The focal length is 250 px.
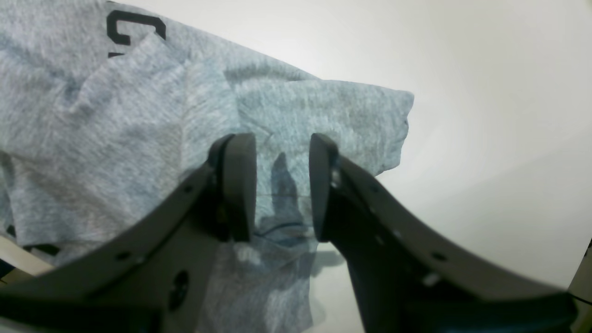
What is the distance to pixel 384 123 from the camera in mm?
169

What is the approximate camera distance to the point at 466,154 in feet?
0.701

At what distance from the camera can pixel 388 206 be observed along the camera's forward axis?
71mm

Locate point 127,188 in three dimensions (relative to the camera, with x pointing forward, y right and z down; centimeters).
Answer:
(14.8, -9.7, 1.3)

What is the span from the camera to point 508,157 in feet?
0.725

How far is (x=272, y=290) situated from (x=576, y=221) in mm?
304

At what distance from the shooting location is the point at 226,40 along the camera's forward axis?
16.3 cm

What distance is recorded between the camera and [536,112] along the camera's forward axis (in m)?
0.218

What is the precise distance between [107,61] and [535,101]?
325 millimetres

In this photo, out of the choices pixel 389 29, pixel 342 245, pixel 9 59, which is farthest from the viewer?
pixel 389 29

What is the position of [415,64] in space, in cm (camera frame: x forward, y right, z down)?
(19.4, 9.4, -7.9)

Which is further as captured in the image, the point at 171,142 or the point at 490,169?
the point at 490,169

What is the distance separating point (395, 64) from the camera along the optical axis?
192 mm

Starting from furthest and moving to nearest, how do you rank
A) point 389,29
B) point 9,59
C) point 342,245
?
point 389,29 > point 9,59 > point 342,245

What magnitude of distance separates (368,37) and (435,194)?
0.140 m

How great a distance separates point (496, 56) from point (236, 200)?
24.2 centimetres

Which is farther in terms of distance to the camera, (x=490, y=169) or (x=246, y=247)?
(x=490, y=169)

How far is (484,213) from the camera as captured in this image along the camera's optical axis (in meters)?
0.227

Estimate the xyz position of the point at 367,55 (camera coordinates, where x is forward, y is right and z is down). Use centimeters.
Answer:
(18.7, 5.5, -8.3)

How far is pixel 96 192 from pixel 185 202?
10.8 cm

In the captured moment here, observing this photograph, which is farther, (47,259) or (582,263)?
(582,263)

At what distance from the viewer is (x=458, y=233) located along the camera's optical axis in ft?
0.740

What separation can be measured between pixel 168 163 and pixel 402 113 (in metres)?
0.152
